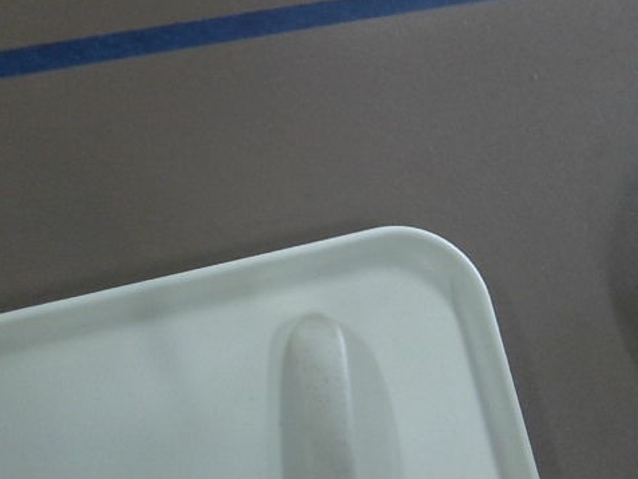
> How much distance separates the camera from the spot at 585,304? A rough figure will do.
about 22 cm
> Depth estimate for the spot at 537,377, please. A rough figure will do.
about 21 cm
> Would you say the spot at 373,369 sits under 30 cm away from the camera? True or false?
true
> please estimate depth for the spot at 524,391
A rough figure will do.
about 21 cm
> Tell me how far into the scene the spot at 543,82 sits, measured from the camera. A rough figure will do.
about 24 cm
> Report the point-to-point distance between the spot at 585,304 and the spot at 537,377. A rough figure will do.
about 3 cm
